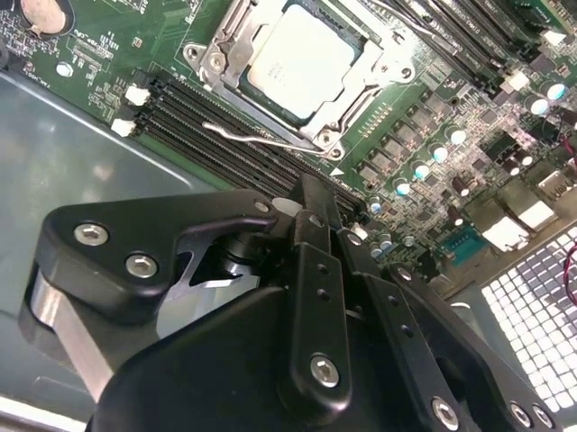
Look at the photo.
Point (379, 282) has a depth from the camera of 4.0 inches.
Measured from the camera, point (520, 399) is 3.3 inches away.
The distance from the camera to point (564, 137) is 7.2 inches.
